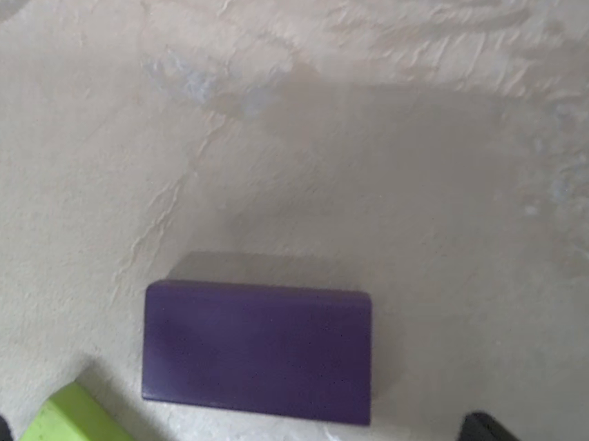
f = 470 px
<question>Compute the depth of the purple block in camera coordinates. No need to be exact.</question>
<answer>12 centimeters</answer>
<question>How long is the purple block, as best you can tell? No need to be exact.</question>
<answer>6 centimeters</answer>
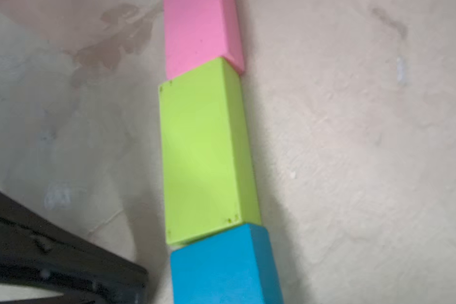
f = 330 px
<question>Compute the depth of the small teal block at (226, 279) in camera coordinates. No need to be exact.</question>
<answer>10 centimeters</answer>
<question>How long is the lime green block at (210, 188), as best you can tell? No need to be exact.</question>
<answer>6 centimeters</answer>
